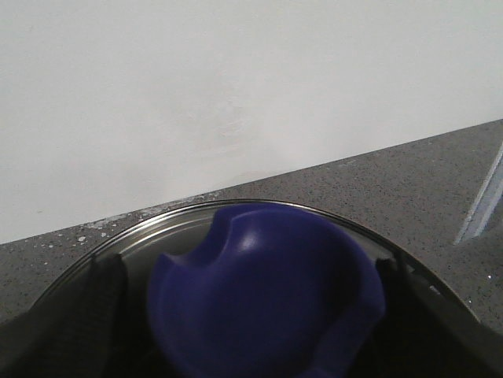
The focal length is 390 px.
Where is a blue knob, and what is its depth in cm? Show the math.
Location: (277, 297)
Endpoints: (148, 290), (382, 290)
Size in the image = 382 - 148 = 234 px
Real size: about 6.0 cm
Depth = focal length * real size / size in the image = 390 * 6.0 / 234 = 10.0 cm
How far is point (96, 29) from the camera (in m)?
0.28
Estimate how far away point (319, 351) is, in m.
0.09
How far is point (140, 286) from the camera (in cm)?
16.2
